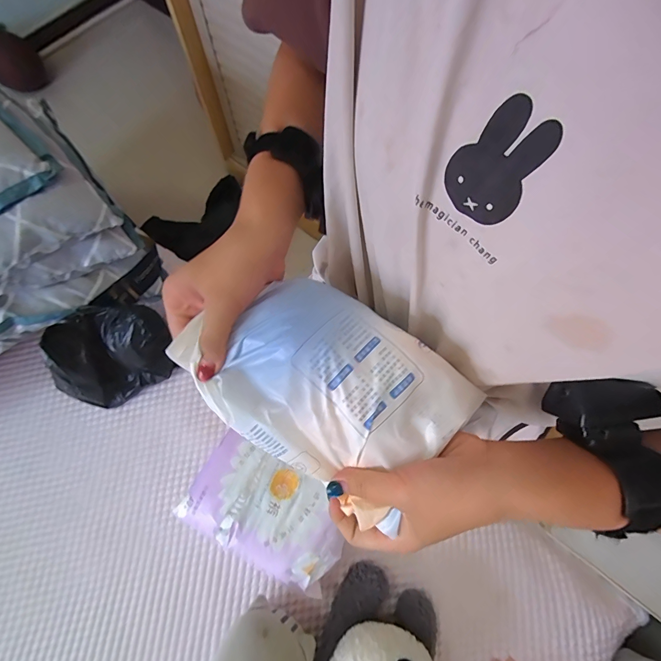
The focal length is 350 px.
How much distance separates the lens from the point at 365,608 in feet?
2.177

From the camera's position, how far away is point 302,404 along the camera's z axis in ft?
0.773

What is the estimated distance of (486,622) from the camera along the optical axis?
713 mm

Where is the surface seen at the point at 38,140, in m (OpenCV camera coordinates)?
(-0.579, -0.376, 0.698)

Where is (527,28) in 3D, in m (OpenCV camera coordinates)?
(0.075, -0.115, 0.134)

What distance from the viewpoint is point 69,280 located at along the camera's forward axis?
711 millimetres

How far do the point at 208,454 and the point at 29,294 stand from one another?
48.3cm

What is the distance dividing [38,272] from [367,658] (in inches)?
35.33

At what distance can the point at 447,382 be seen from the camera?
0.818ft

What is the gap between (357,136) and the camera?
8.31 inches

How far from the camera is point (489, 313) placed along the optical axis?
0.220m

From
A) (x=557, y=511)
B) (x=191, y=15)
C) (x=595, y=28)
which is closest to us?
(x=595, y=28)

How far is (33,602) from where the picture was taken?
2.339ft

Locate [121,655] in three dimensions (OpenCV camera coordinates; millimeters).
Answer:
(-409, 638, 692)

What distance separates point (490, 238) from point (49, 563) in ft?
3.332

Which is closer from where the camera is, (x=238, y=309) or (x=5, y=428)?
(x=238, y=309)

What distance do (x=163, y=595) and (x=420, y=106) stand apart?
0.934 meters

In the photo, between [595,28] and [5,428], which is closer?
[595,28]

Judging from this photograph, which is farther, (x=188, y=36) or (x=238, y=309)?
(x=188, y=36)

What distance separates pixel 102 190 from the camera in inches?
29.82

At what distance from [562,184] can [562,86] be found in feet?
0.120

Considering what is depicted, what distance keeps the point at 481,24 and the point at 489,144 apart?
4.4cm

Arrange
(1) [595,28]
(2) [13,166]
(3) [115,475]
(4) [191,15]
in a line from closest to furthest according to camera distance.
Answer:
(1) [595,28]
(2) [13,166]
(3) [115,475]
(4) [191,15]
